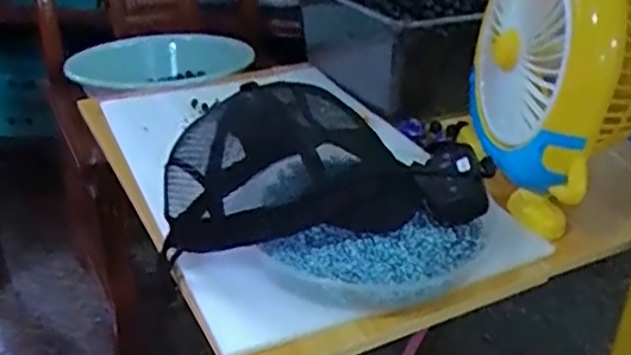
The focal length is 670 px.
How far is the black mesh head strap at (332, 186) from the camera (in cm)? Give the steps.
Endpoints: (165, 205), (480, 164)
Physical size ~ 29.3 cm
Apparent size = sqrt((480 - 165)**2 + (205 - 164)**2) = 318 px
Depth = focal length * physical size / apparent size = 670 * 29.3 / 318 = 61.7 cm
